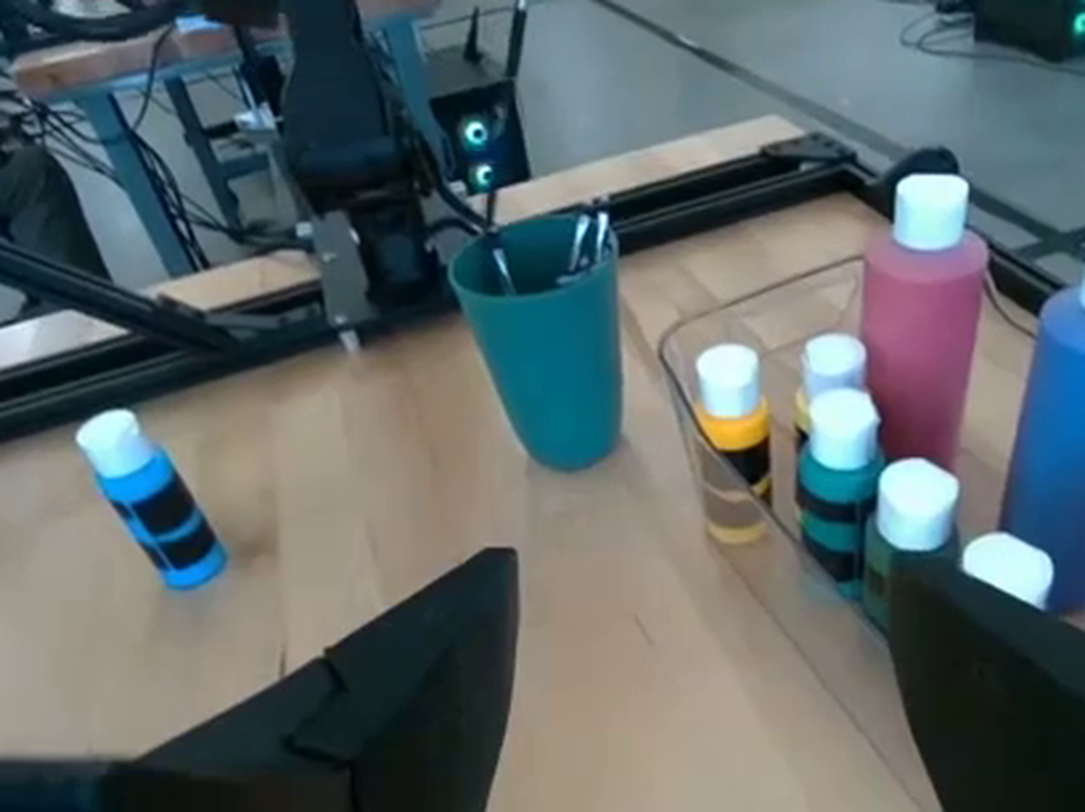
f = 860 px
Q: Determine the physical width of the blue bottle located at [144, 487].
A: My estimate is 3.2 cm.
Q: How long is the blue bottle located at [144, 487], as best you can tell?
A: It comes to about 10.4 cm.
